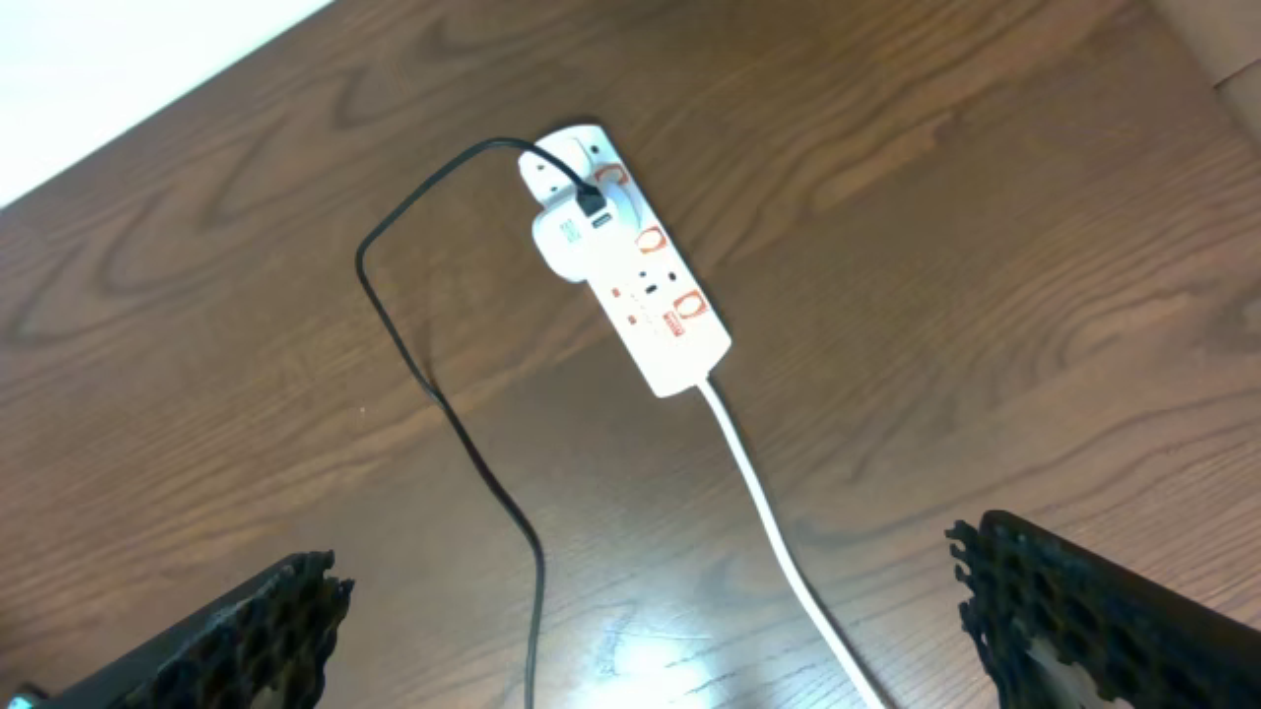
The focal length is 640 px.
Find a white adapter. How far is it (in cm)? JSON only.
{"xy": [611, 249], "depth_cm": 42.5}
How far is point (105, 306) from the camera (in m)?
0.518
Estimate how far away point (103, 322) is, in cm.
51.7
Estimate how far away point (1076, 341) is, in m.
0.435
